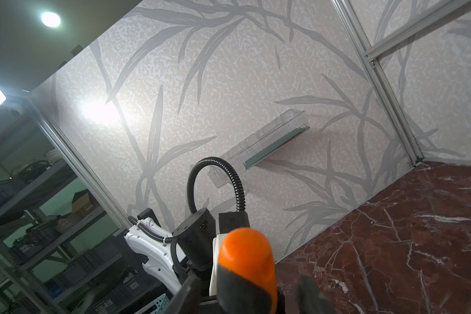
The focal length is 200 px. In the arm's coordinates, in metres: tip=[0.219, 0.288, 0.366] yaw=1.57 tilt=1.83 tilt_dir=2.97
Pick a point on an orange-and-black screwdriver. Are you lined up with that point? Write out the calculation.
Orange-and-black screwdriver: at (248, 247)
Spot straight below the gripper: below the picture
Gap right in the picture: about 0.016 m
Gap up in the picture: about -0.014 m, after correcting for the viewing angle (in raw pixels, the point is above the landing spot)
Picture right, in the arm's axes = (cos(yaw), sin(yaw)) = (cos(1.57), sin(1.57)) = (0.001, 1.000)
Picture up, in the arm's axes = (-sin(yaw), cos(yaw)) = (-1.000, 0.001)
Move = gap right * picture right + gap up * picture up = 0.016 * (0.001, 1.000) + (-0.014) * (-1.000, 0.001) = (0.014, 0.016) m
Target = tip + move = (0.219, 0.288) + (0.014, 0.016) = (0.233, 0.304) m
Distance to move = sqrt(0.014^2 + 0.016^2) = 0.021 m
Lined up (within 0.02 m)? 0.021 >= 0.02, so no
